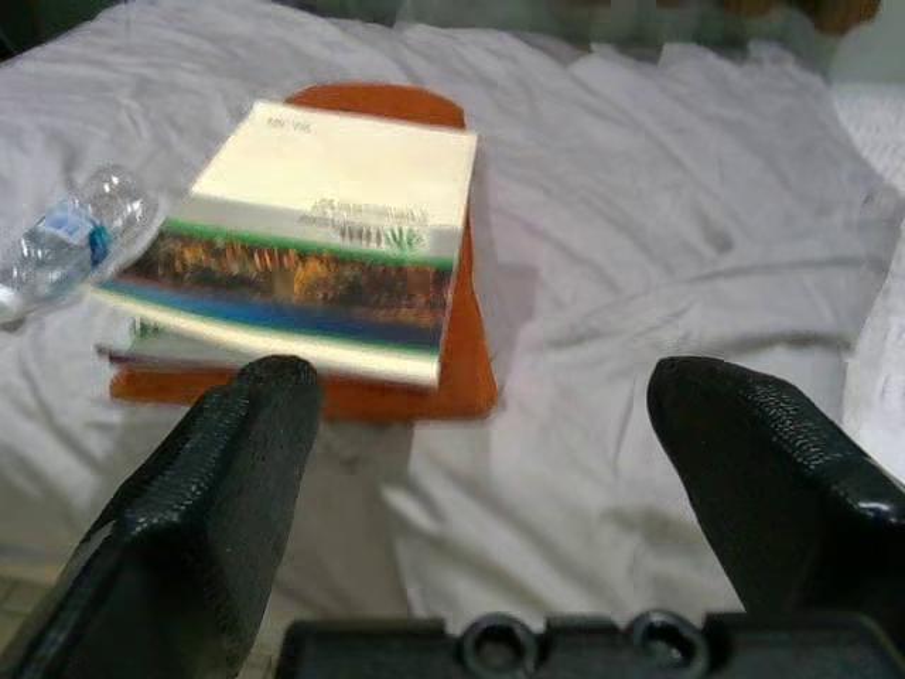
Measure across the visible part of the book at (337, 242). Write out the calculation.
Actual span ≈ 19.6 cm
Edge pixels: (169, 216), (457, 261)
Span in pixels = sqrt((457 - 169)^2 + (261 - 216)^2) = 291 px
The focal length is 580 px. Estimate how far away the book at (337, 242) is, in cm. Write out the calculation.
Distance from the camera = focal length * actual span / span in pixels = 580 * 19.6 / 291 = 39.1 cm
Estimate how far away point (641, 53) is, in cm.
102.7
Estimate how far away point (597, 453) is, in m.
0.36
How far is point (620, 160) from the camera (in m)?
0.74
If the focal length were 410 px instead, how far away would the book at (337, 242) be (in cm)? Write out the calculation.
Distance from the camera = focal length * actual span / span in pixels = 410 * 19.6 / 291 = 27.6 cm
